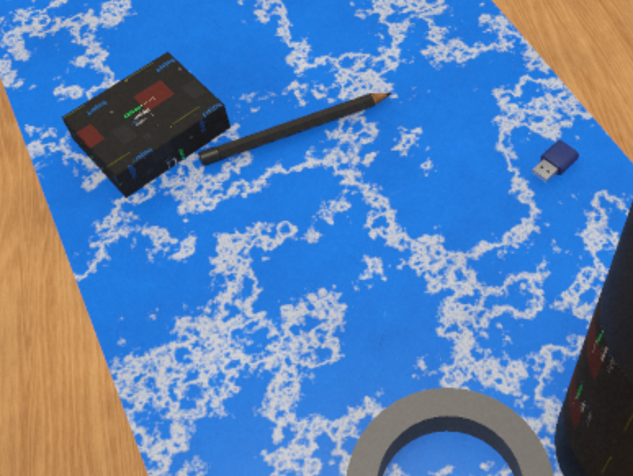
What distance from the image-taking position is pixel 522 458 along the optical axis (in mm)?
464

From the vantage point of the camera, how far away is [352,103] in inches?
24.43

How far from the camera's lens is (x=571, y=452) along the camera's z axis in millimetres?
450

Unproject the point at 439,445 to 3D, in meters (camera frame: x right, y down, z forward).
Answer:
(0.068, 0.115, 0.497)

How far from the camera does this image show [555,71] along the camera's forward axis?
2.077 feet

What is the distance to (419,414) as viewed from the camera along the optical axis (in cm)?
48.3

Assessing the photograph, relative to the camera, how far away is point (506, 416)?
477 millimetres

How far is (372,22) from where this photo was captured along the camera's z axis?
26.56 inches

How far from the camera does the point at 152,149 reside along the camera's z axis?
0.595 meters

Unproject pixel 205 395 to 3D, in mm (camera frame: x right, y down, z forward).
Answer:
(-64, 91, 528)

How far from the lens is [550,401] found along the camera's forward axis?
503 mm
